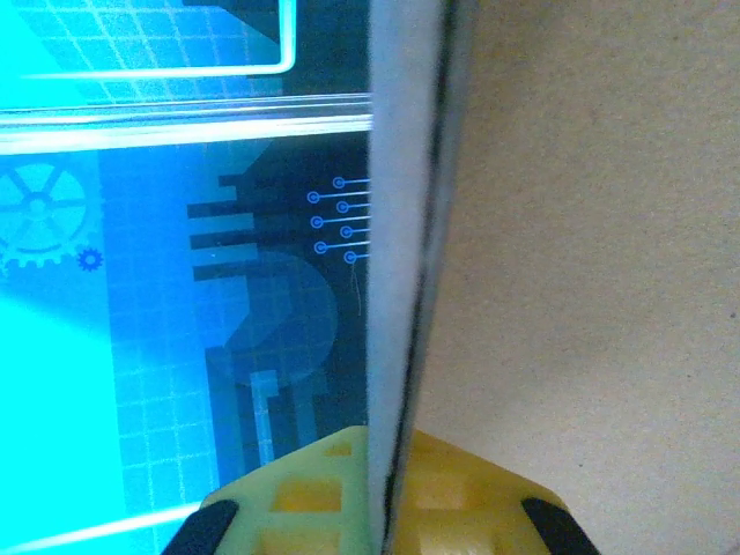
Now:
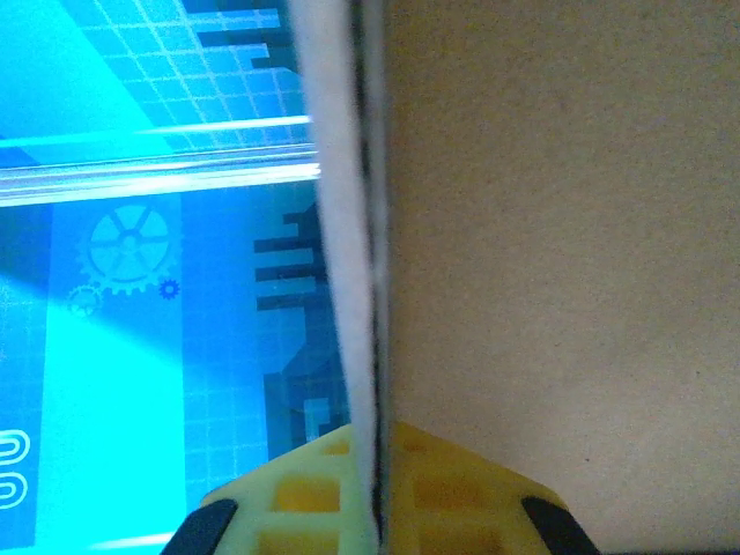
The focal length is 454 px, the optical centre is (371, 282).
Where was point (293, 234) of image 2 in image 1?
[230, 197]
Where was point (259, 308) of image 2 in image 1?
[196, 278]
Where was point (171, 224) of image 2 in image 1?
[88, 187]
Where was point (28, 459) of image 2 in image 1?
out of view
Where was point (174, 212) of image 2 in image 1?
[90, 172]
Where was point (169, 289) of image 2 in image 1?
[90, 260]
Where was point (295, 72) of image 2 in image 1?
[232, 14]
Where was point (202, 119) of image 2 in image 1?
[122, 65]
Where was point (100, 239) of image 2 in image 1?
[1, 204]
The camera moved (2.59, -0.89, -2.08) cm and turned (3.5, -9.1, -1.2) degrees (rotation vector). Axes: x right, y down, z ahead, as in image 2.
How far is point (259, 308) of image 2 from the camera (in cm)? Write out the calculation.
Same point in image 1: (196, 278)
Lens distortion: small
Corrected for the turn = (196, 278) rotated by (-3.5, 9.1, 1.2) degrees = (274, 303)
Parallax in x = 274 - 259 = 15 px
Pixels from centre = 274 - 371 = -97 px
Depth = (focal length × move right - pixels from centre × move ahead) / parallax = (454 × 2.59 - (-97) × (-2.08)) / 15 = (1175.86 - 201.76) / 15 = 974.1 / 15 = 64.9 cm
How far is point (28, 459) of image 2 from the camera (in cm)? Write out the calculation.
Same point in image 1: out of view, so can't triangulate
Depth ≈ 58.7 cm
